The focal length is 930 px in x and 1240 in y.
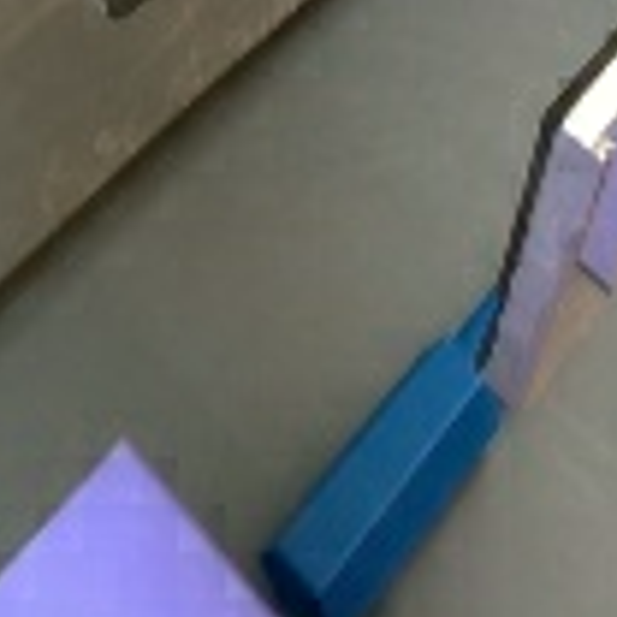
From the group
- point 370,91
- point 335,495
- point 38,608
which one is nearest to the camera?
point 38,608

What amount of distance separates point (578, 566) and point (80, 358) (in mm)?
122

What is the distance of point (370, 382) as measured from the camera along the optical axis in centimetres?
22.7

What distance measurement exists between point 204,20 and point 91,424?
95mm

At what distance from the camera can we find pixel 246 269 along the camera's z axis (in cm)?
24.3

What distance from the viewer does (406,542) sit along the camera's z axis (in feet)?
0.638

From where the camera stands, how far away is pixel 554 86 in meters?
0.277

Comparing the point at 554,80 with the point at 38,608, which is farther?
the point at 554,80

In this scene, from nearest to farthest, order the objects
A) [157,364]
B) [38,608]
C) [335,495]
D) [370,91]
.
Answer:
[38,608]
[335,495]
[157,364]
[370,91]

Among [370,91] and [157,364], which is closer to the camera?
[157,364]

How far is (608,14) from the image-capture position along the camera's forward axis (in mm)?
293

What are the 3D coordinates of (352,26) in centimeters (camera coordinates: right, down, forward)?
(1.4, -6.5, 29.0)

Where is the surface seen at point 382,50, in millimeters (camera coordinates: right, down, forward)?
(22, -59, 284)

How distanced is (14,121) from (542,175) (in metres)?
0.155

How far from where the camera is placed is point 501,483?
0.703 feet

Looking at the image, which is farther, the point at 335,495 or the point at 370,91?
the point at 370,91

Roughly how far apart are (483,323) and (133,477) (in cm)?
9.7

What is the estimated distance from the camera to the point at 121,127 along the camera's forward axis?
0.813 ft

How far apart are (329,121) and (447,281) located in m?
0.054

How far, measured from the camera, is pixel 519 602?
201mm

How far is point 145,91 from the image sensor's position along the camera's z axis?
9.92 inches

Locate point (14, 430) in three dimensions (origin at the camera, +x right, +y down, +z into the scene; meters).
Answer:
(-0.070, 0.022, 0.219)

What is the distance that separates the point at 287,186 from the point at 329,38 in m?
0.049
